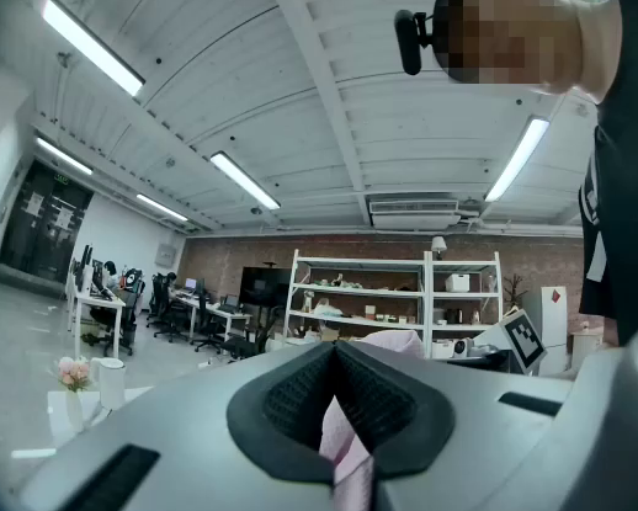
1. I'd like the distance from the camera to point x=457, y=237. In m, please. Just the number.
3.14
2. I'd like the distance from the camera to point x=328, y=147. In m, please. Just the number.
2.20
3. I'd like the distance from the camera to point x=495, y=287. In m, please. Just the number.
2.10
